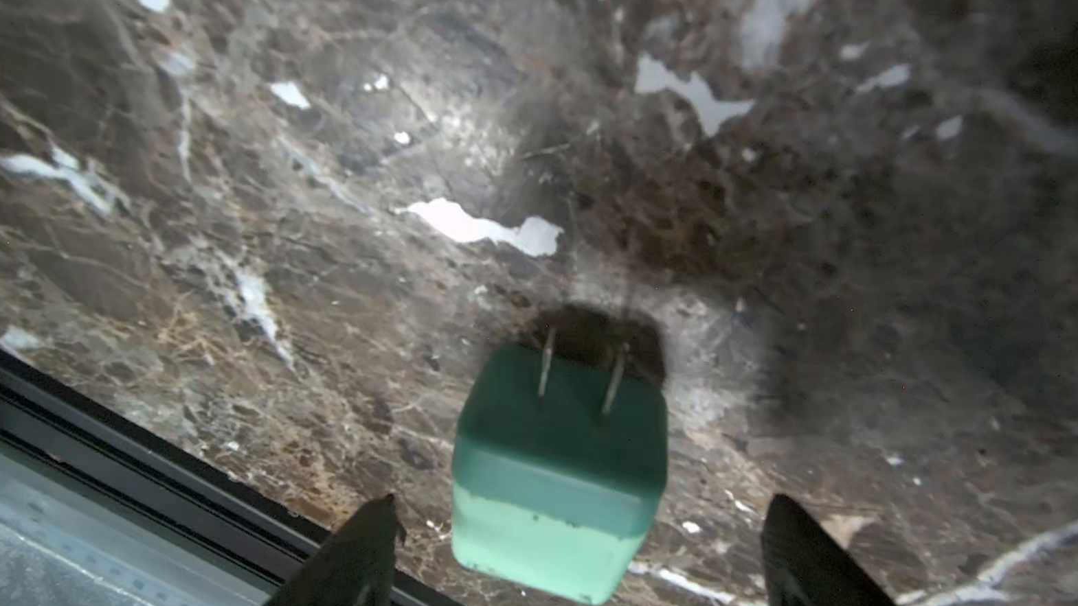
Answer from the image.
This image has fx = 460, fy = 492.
- What's your best estimate of how long the lone mint plug is?
- 59 mm
- Please work out how wide the lone mint plug is.
- 41 mm
